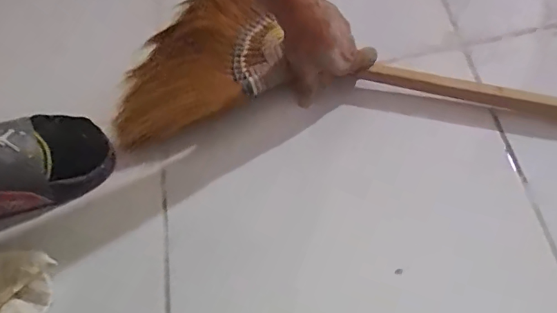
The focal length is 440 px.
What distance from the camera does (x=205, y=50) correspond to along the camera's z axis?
577 millimetres

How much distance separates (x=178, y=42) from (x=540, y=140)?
1.518ft

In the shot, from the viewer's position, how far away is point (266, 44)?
0.564 metres

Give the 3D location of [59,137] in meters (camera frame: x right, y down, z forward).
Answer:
(-0.248, -0.019, 0.578)

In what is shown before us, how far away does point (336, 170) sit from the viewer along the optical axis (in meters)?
0.565

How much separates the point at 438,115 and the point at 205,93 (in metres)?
0.279

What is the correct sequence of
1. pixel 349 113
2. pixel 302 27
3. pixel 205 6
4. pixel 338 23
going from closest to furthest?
pixel 302 27, pixel 338 23, pixel 349 113, pixel 205 6

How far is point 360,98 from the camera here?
545 millimetres

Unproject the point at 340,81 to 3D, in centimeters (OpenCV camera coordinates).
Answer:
(8.1, -9.4, 55.4)

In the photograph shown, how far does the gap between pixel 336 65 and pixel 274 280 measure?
27.4 centimetres

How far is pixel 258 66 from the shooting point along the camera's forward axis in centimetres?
55.7

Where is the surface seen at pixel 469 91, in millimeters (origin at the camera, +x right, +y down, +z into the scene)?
(228, -79, 496)

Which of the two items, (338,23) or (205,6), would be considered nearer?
(338,23)

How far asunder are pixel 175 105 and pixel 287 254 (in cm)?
22.4

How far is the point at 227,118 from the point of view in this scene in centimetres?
54.1

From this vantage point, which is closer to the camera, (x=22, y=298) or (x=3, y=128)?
(x=22, y=298)

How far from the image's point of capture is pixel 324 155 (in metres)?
0.554

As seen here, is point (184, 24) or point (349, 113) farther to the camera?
point (184, 24)

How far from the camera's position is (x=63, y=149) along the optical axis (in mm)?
581

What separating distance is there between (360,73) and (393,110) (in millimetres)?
60

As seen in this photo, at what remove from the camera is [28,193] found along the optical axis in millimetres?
536

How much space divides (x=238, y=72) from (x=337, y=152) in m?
0.154

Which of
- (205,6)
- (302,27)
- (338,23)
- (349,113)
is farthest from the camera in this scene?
(205,6)
